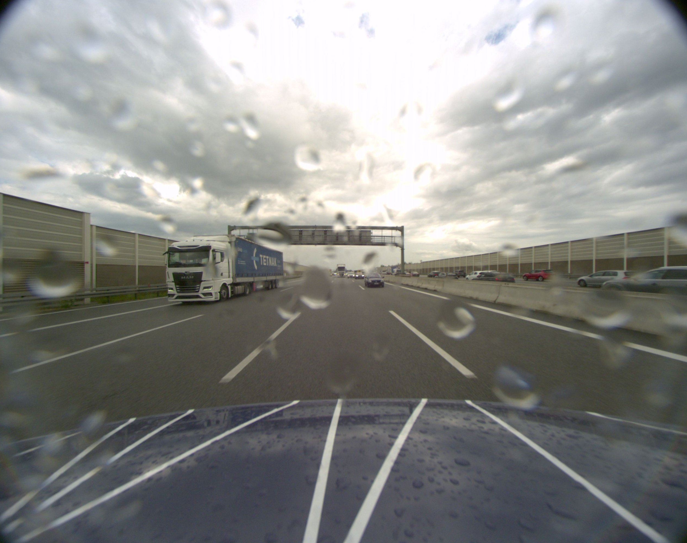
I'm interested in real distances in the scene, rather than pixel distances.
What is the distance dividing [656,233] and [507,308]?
3344cm

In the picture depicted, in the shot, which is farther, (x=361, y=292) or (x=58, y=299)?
(x=361, y=292)

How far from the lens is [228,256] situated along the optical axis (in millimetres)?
15058

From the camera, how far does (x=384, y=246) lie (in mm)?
37781

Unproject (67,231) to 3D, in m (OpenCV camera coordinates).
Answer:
(-15.99, -2.32, 14.26)

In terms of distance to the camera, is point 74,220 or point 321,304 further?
point 74,220

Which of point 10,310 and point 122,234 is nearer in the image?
point 10,310

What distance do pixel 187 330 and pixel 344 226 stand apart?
3177cm

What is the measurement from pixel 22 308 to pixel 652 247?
174ft

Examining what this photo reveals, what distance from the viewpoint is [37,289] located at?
1265cm

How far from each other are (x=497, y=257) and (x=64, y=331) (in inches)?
2731

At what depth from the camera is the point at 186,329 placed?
763 cm

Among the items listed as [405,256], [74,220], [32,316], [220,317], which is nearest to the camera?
[220,317]

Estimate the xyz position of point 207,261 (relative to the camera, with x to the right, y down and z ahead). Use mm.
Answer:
(-7216, -497, 13068)

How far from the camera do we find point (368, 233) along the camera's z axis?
38.1 m

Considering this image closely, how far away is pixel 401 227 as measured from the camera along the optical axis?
37769mm

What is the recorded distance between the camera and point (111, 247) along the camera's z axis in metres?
20.9

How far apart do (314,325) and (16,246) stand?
1589cm

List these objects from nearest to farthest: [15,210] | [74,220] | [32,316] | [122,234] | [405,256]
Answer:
[32,316] < [15,210] < [74,220] < [122,234] < [405,256]

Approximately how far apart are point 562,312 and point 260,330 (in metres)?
9.30

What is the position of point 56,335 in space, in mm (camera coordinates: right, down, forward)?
(-8522, 1899, 7254)

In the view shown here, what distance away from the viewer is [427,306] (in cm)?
1160

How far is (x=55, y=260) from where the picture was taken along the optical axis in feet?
44.7
